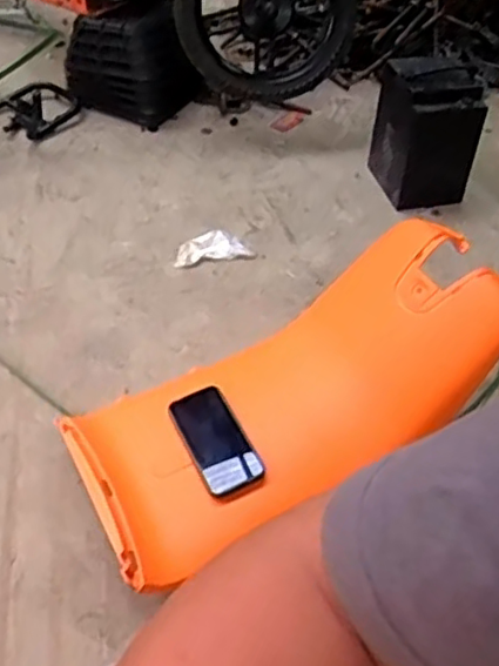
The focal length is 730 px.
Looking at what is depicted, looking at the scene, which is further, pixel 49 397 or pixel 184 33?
pixel 184 33

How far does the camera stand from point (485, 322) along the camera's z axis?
1.019 meters

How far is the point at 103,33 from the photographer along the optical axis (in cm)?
159.7

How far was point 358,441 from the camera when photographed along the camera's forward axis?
1.046 m

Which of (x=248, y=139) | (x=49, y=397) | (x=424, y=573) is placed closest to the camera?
(x=424, y=573)

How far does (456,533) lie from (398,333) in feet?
2.595

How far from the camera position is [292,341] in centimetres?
110.8

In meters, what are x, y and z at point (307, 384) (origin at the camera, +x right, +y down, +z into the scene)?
(0.085, 0.074, 1.077)

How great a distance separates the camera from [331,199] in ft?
5.043

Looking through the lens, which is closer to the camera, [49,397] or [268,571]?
[268,571]

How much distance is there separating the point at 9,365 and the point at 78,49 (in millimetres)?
836

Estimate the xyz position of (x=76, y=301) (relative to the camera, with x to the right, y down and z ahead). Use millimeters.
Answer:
(-312, -60, 1326)

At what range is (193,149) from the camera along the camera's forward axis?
1.637 meters

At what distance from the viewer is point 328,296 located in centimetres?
112.4

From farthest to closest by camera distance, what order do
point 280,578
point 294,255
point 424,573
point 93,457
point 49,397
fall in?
point 294,255, point 49,397, point 93,457, point 280,578, point 424,573

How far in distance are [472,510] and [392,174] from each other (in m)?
1.259

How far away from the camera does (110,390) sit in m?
1.184

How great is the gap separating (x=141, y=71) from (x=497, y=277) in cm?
102.3

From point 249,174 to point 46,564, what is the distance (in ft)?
3.057

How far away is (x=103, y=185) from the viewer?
1.549 m

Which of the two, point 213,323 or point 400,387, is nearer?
point 400,387

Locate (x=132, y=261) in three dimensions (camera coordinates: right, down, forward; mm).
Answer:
(-228, -141, 1415)

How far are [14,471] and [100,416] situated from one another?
146mm
